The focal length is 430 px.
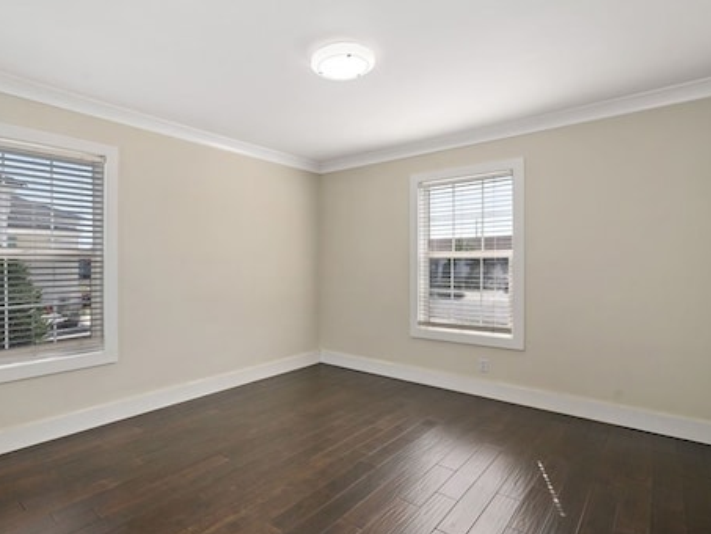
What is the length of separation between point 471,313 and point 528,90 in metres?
2.12

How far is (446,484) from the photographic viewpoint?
2.62 m

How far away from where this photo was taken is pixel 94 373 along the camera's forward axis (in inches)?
129

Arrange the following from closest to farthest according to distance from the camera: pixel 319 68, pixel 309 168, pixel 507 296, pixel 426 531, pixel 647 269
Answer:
pixel 426 531 → pixel 319 68 → pixel 647 269 → pixel 507 296 → pixel 309 168

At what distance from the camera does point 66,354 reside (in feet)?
10.4

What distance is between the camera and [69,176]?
315 cm

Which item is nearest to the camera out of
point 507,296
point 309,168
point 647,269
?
point 647,269

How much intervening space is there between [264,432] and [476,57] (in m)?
2.99

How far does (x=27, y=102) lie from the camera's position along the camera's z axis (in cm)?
286

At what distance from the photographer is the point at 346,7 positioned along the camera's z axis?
214 centimetres

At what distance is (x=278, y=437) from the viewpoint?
3.20 m

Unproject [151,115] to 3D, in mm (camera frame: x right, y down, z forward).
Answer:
(-1758, -1299, 3544)

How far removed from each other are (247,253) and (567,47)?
329cm

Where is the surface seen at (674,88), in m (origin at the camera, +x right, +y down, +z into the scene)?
(2.29, -1.30, 3.35)

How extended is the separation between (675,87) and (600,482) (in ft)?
9.14

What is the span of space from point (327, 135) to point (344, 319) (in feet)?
7.30

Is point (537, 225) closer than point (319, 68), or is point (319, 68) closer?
point (319, 68)

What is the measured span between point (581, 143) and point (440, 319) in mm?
2075

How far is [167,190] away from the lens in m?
3.77

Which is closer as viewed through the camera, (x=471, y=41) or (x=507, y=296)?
(x=471, y=41)

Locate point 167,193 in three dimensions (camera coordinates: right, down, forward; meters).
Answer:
(-1.72, -0.66, 3.77)

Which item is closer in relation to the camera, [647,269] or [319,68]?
[319,68]

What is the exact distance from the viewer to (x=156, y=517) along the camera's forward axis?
215cm
